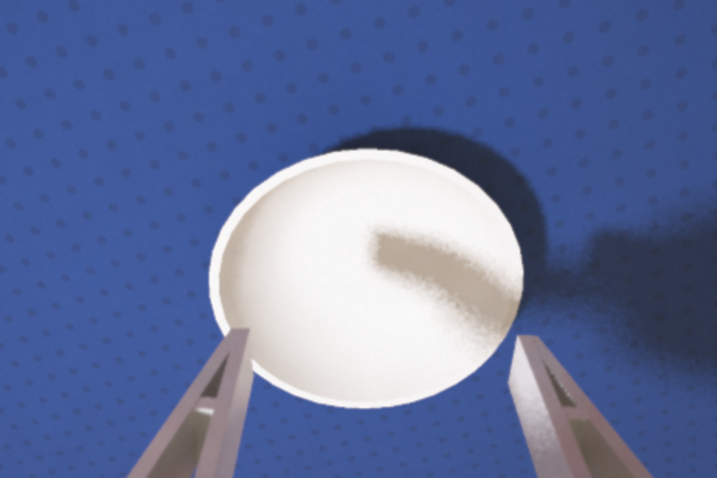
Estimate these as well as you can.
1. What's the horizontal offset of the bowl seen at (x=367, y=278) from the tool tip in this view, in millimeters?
2 mm left.
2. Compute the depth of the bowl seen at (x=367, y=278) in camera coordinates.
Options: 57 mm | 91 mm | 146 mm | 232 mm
232 mm
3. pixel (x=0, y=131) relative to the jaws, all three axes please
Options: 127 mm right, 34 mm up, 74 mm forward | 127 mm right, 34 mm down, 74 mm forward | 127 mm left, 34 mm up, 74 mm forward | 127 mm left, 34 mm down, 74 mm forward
127 mm left, 34 mm up, 74 mm forward
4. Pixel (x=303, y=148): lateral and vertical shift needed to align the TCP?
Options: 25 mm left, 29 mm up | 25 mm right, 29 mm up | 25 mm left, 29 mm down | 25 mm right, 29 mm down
25 mm left, 29 mm up
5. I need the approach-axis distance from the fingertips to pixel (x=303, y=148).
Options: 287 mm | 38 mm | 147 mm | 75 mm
75 mm
